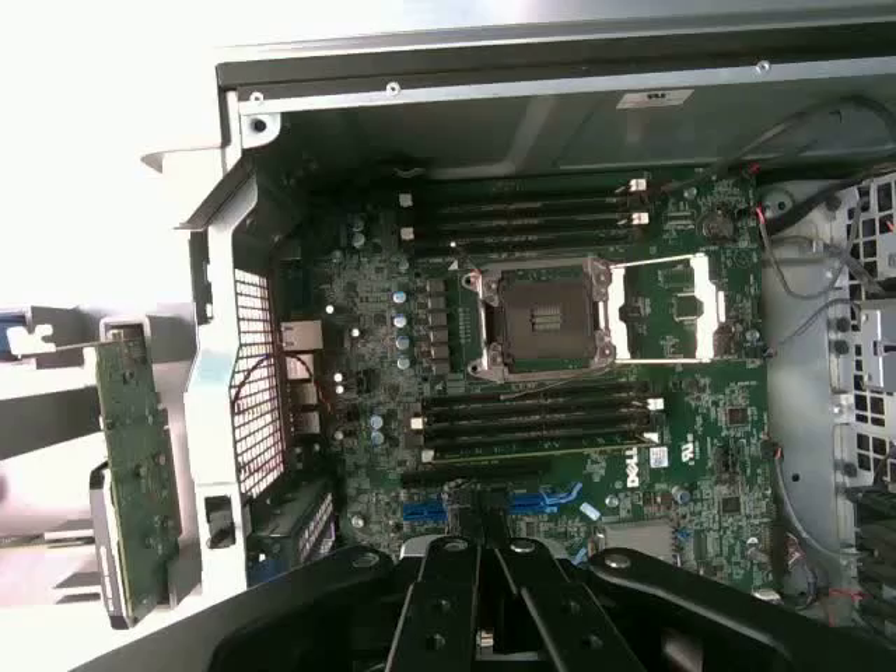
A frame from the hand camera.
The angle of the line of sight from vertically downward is 1 deg.
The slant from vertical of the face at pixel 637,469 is 89 deg.
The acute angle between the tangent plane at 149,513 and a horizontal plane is 90 deg.
